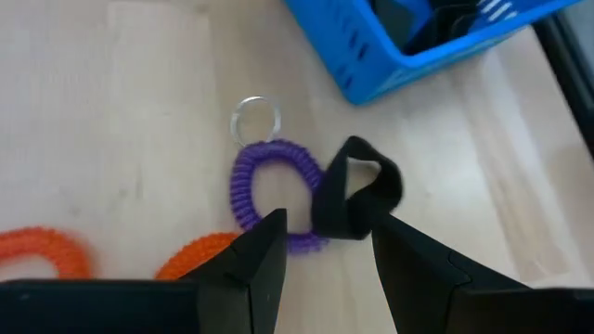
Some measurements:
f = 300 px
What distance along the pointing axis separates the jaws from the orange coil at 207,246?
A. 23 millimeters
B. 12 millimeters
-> A. 23 millimeters
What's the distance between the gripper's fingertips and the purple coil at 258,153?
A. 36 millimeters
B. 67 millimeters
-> B. 67 millimeters
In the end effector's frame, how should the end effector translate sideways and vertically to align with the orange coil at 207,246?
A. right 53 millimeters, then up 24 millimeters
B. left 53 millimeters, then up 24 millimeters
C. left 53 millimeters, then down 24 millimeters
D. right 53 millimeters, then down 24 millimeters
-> C. left 53 millimeters, then down 24 millimeters
